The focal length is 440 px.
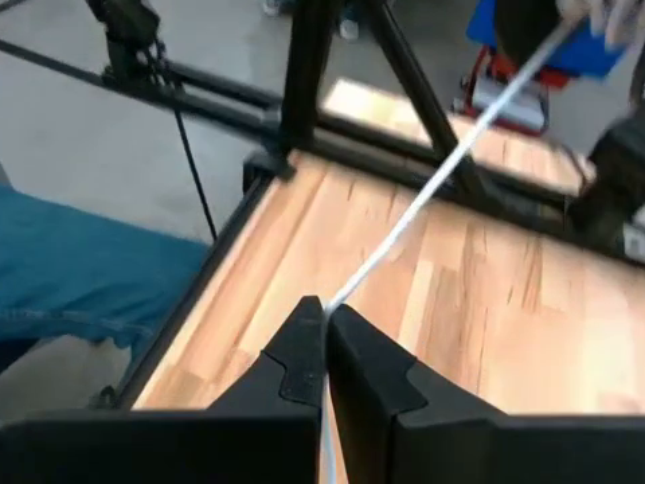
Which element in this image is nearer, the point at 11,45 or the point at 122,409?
the point at 122,409

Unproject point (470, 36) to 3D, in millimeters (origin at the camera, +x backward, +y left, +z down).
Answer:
(-1758, -575, -803)

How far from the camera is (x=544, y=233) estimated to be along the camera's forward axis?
0.524m

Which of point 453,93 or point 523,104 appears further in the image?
point 453,93

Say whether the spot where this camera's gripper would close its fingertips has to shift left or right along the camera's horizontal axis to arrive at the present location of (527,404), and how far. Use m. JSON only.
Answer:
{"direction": "right", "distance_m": 0.177}

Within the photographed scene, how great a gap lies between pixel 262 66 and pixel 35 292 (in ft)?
5.643

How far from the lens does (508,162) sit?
60.5cm

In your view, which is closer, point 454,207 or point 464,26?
point 454,207

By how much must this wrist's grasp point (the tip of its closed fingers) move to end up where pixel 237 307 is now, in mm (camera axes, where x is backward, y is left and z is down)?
(-293, 81, 42)

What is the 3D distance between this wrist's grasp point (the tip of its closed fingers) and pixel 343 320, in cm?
1.7

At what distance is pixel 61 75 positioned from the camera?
172.8 centimetres

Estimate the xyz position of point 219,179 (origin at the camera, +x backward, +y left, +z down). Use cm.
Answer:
(-152.1, 36.8, -22.1)

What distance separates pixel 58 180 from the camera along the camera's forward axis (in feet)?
4.551

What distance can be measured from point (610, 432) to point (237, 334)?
36.9 centimetres

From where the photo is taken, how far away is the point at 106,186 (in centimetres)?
141.0

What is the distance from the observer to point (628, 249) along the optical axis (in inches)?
19.94

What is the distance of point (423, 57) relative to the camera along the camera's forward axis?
7.296 ft

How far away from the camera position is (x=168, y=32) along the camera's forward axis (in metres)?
2.047

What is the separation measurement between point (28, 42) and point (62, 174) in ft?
2.974

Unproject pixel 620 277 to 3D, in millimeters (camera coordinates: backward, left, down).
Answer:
(-507, -326, 40)

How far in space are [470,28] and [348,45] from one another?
26.23 inches

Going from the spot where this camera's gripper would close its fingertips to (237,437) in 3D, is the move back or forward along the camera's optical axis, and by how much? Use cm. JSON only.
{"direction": "back", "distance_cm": 7.5}

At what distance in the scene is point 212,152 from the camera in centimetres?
159.6

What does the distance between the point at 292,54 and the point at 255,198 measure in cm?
15.7

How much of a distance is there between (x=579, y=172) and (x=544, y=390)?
327 mm

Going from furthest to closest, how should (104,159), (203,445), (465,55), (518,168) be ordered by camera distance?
(465,55)
(104,159)
(518,168)
(203,445)

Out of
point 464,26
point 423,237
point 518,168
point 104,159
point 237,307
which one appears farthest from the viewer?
point 464,26
